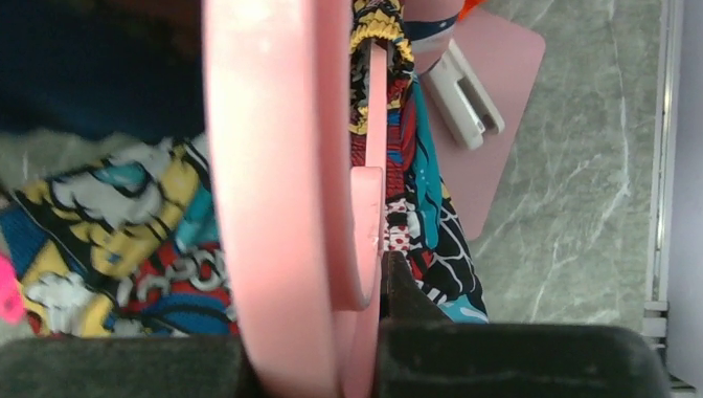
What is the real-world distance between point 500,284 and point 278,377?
0.436 m

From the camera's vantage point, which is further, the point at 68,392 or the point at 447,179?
the point at 447,179

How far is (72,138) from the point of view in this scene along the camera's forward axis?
1.376 feet

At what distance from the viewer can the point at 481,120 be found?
420 mm

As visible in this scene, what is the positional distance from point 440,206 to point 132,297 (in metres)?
0.328

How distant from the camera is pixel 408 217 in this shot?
0.194m

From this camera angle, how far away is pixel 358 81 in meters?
0.191

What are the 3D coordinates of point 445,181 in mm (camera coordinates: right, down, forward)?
(92, -17, 437)

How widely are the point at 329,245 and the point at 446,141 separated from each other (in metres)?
0.412

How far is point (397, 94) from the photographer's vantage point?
18.9 cm

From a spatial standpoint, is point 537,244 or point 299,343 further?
point 537,244

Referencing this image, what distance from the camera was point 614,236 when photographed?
450mm

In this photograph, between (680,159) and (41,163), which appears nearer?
(41,163)

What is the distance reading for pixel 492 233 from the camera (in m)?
0.442

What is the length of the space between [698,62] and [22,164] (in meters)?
0.683

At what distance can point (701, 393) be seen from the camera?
0.445m

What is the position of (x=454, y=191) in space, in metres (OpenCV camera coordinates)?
(0.101, -0.008, 0.437)
